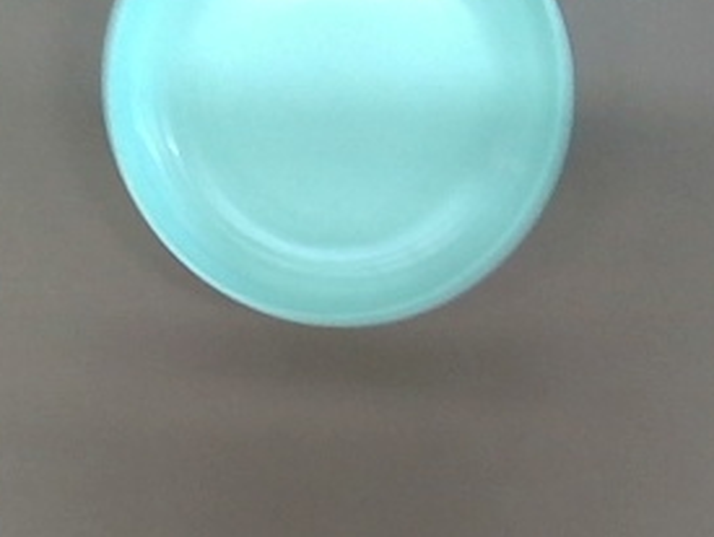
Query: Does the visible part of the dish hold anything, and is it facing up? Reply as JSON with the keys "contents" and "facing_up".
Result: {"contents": "empty", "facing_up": true}
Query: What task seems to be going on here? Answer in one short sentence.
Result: The camera seems to be hovering over a dish, perhaps to pick it up or place something in it, but the exact task isn't clear.
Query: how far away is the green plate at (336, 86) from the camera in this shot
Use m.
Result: It's roughly 0.458 meters from the lens.
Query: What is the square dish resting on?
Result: The dish is round, not square; it's over a plain grey-brown surface.
